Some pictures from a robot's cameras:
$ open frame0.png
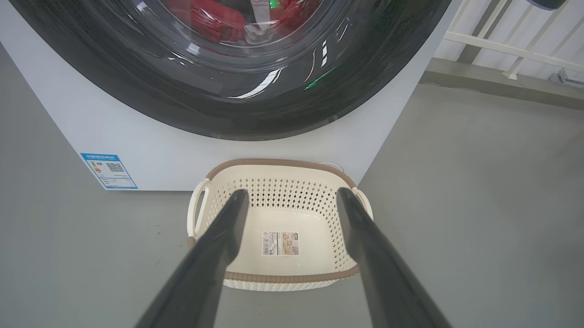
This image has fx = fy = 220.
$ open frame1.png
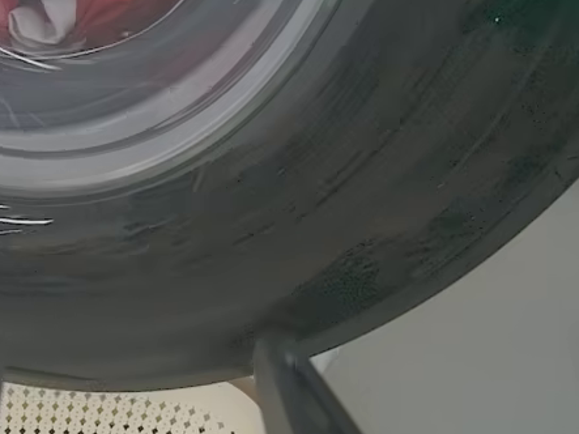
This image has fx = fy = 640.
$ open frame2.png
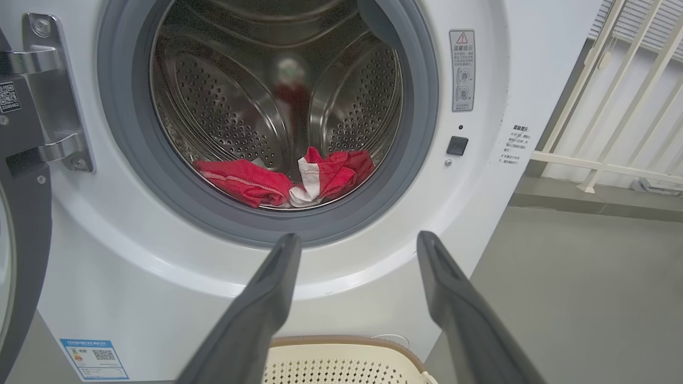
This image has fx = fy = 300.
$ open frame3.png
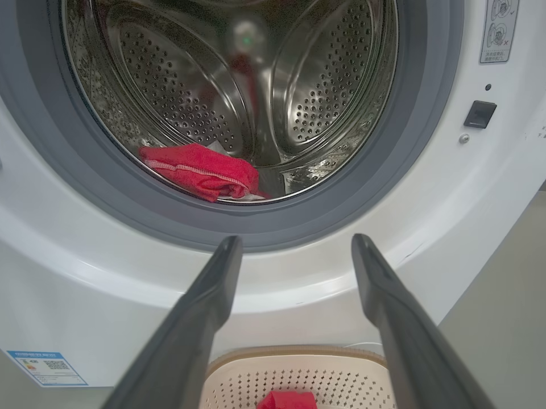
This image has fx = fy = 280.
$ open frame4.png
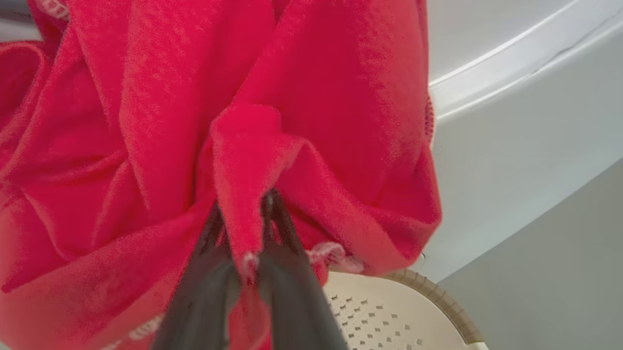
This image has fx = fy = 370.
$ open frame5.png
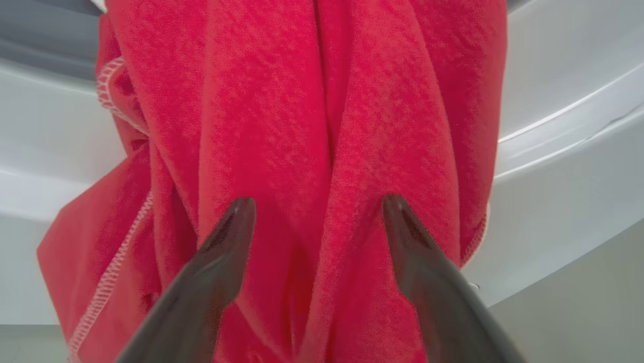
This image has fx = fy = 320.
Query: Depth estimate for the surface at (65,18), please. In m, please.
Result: The camera depth at the surface at (65,18) is 0.176 m.
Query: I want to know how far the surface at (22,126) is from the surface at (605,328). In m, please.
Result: The distance from the surface at (22,126) to the surface at (605,328) is 0.673 m.
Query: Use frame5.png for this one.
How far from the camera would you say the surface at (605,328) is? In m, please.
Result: The range from the camera to the surface at (605,328) is 0.446 m.
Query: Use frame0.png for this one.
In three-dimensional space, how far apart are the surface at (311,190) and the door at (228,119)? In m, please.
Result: Taking depth into account, the surface at (311,190) and the door at (228,119) are 0.251 m apart.
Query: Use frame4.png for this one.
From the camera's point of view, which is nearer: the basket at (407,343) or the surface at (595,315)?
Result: Weighing the basket at (407,343) against the surface at (595,315) for camera distance, the nearer is the basket at (407,343).
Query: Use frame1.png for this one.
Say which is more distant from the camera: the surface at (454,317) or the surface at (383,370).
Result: Of the surface at (454,317) and the surface at (383,370), the one farther from the camera is the surface at (454,317).
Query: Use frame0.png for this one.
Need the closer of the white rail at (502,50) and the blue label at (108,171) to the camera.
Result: Looking at the white rail at (502,50) and the blue label at (108,171), the camera sits closer to the blue label.
